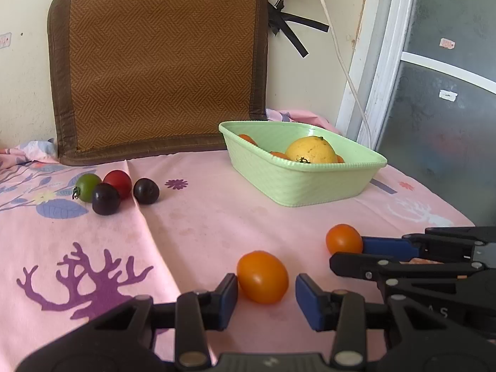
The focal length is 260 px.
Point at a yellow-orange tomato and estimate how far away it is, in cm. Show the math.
Position in the image: (263, 277)
Opposite edges: (262, 251), (262, 304)
Span in the image = 304 - 251 = 53 px
Real span: about 3.2 cm
Distance = focal length * real span / span in the image = 260 * 3.2 / 53 = 15.7 cm
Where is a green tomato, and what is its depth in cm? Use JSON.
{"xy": [87, 187], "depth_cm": 20.3}
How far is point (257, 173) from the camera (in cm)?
27.4
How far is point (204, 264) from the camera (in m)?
0.18
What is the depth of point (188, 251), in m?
0.19
